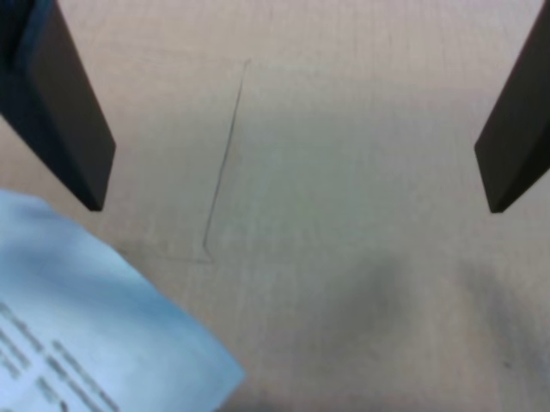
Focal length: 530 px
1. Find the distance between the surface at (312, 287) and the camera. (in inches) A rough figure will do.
5
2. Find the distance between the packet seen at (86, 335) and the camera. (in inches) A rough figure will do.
3
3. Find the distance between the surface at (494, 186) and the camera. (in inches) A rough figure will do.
4
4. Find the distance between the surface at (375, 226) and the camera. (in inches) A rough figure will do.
6
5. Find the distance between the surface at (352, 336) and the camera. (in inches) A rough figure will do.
5
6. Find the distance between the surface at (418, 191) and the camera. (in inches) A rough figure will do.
6
